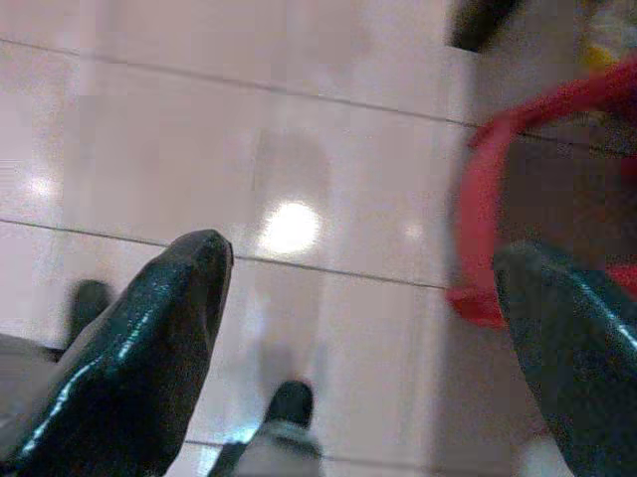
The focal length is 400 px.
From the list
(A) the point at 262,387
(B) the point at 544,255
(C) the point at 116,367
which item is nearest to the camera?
(C) the point at 116,367

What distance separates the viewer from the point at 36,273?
0.62 metres

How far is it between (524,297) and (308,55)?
0.72 meters

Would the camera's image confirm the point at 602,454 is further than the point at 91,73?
No

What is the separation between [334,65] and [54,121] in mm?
485

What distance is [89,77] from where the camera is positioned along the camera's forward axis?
67.5 cm

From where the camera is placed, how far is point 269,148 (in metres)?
0.69

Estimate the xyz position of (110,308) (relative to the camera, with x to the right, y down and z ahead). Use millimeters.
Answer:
(-33, 12, 64)

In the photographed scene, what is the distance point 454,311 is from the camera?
67.7 centimetres

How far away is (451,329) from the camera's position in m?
0.67

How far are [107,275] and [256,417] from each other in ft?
1.06

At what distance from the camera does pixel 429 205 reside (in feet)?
2.29

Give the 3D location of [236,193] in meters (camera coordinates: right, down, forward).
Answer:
(-0.138, -0.068, 0.672)

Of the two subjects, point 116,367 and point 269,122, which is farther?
point 269,122

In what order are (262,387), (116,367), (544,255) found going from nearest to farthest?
(116,367) < (544,255) < (262,387)

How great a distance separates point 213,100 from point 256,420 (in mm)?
533

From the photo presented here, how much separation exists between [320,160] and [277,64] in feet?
0.63

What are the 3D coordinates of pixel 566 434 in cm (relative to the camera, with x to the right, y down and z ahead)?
(4.6, 3.7, 7.4)

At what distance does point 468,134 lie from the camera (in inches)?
28.66

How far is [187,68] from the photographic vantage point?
695 mm

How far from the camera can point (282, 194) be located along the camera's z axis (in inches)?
26.67

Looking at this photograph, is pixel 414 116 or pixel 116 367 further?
pixel 414 116

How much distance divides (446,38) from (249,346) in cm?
65.9
